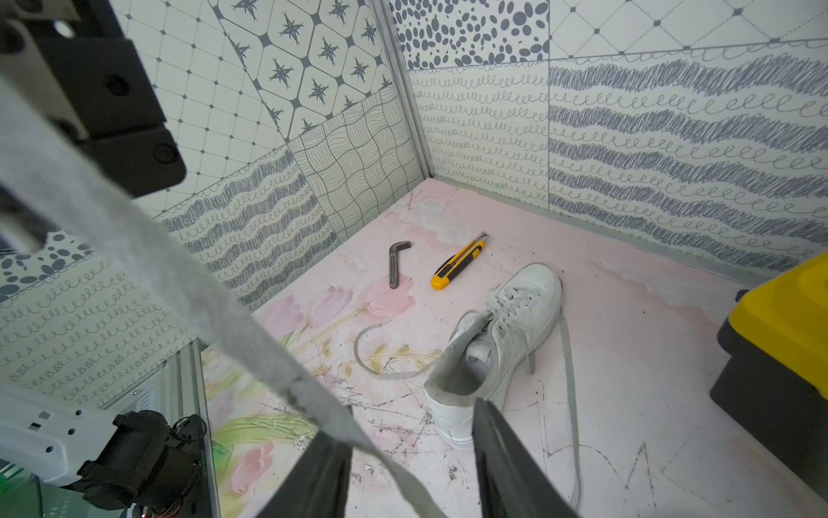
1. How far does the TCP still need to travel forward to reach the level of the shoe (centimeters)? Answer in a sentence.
The approach-axis offset between the TCP and the shoe is 19.8 centimeters.
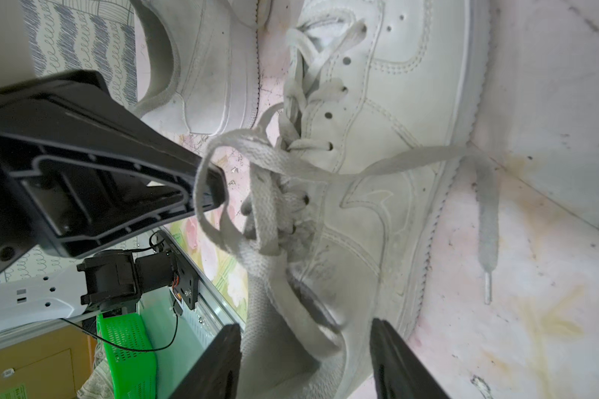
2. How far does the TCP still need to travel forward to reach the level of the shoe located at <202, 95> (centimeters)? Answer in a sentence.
The approach-axis offset between the TCP and the shoe located at <202, 95> is 18.4 centimeters.
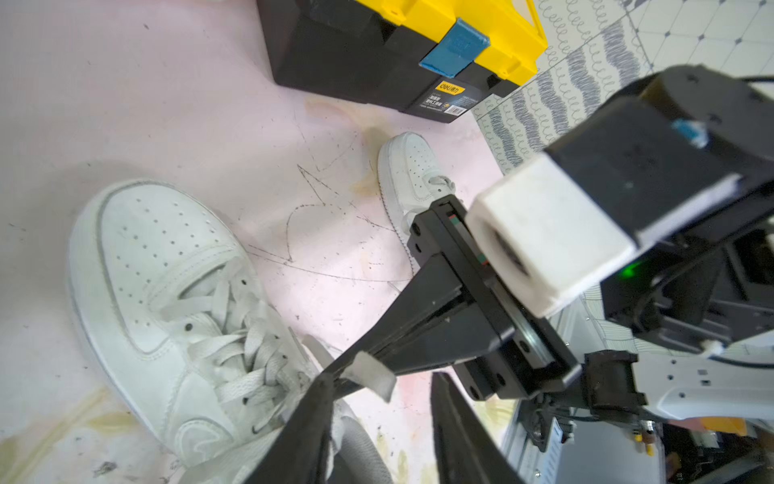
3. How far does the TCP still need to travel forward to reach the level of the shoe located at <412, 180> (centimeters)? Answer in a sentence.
The approach-axis offset between the TCP and the shoe located at <412, 180> is 25.9 centimeters.
